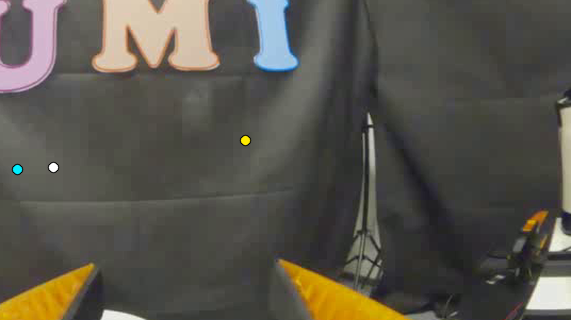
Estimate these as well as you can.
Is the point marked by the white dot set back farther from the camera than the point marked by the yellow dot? Nope.
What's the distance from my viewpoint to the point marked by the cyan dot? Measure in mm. 715 mm.
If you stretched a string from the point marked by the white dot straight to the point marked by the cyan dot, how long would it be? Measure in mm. 104 mm.
